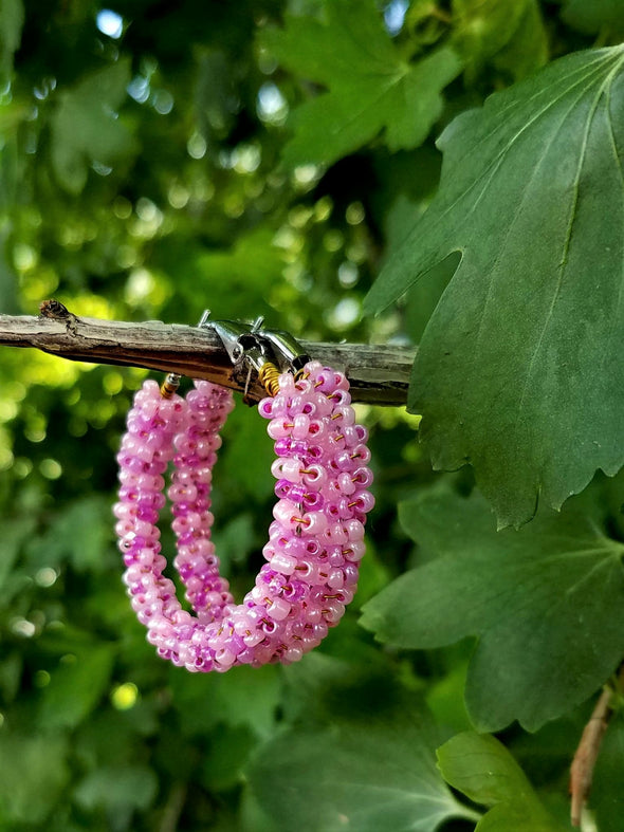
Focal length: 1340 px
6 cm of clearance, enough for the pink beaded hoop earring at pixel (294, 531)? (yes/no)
yes
